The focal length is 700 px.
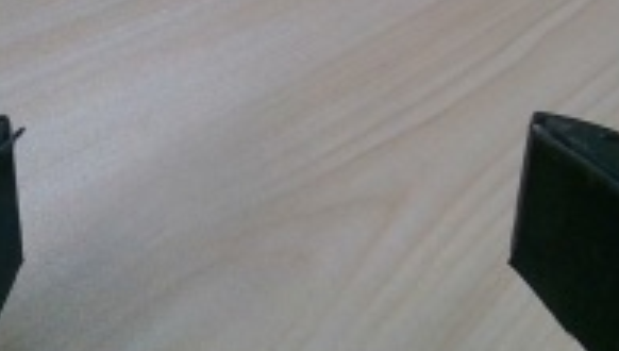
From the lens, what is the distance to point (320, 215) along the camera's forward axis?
0.160 meters

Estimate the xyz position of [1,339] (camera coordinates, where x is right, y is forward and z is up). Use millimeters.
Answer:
(-56, 121, -30)

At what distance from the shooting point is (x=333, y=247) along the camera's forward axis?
15.9 cm

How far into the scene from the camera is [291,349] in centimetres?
14.5

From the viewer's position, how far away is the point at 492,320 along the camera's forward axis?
16.9 centimetres

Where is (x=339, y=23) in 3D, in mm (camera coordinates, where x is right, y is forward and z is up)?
(8, 187, 41)

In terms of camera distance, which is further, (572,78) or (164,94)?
(572,78)

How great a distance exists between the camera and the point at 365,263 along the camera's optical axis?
0.160 m

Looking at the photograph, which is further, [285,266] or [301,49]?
[301,49]

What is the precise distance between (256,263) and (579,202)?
0.243 ft

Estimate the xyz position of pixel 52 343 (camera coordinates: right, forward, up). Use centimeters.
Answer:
(-4.7, 12.4, -3.1)

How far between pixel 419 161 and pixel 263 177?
4.3 cm

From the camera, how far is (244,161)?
0.516 feet

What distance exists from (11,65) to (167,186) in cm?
4.3

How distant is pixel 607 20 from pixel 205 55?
14.2 cm

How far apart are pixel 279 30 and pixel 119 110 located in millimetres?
50

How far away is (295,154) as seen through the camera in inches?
6.46

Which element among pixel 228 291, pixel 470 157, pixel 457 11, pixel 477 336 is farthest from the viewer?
pixel 457 11

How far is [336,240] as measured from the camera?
0.160 metres

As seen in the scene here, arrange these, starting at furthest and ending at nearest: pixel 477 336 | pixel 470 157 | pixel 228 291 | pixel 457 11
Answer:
pixel 457 11 → pixel 470 157 → pixel 477 336 → pixel 228 291

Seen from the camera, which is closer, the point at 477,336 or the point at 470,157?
the point at 477,336

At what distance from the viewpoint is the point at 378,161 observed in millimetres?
173

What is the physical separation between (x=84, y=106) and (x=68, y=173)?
1.6 cm
